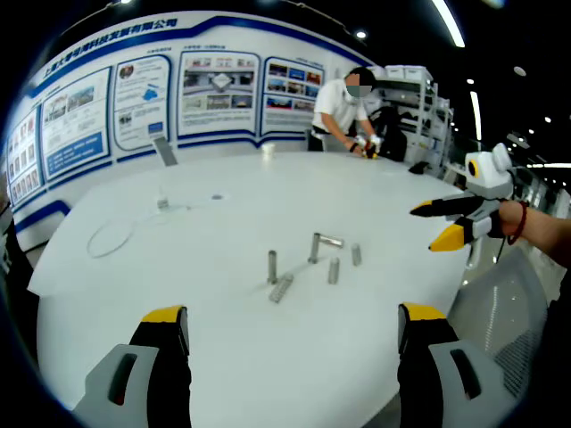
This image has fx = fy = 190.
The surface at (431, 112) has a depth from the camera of 7 ft.
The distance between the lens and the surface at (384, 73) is 6 ft.
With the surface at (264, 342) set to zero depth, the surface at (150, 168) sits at 5 ft.
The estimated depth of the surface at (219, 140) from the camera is 7 ft.
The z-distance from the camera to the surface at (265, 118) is 7 ft.
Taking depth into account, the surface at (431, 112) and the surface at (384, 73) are 3 ft apart.
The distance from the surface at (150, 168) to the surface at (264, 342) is 7 ft.
